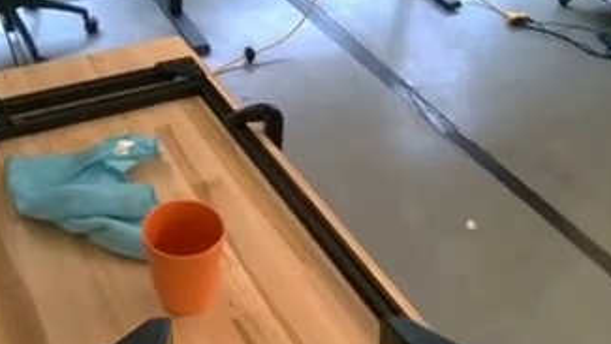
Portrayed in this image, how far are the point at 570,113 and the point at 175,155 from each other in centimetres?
229.0

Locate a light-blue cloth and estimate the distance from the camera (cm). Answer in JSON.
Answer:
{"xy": [91, 190], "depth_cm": 67.5}

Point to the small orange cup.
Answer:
[183, 256]

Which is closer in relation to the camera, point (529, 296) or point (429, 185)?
point (529, 296)

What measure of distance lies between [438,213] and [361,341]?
5.116ft

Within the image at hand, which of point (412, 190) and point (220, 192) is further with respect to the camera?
point (412, 190)

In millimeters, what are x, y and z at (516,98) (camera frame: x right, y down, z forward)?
(880, -301, 2778)

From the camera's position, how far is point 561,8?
140.04 inches

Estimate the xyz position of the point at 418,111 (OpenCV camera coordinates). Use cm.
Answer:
(44.9, -23.8, 262.4)

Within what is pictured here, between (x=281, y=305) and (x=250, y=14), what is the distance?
2745 mm

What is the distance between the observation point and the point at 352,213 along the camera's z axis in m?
2.09

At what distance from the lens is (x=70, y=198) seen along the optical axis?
66.8 cm

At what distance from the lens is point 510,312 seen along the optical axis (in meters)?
1.82

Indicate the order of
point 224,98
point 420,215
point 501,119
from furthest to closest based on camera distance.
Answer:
point 501,119 → point 420,215 → point 224,98

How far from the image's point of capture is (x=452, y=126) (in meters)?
2.56

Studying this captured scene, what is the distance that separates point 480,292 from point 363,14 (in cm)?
186.6

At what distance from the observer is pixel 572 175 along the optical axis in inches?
93.74

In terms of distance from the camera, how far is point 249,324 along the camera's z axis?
620mm

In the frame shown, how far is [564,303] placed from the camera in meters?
1.87
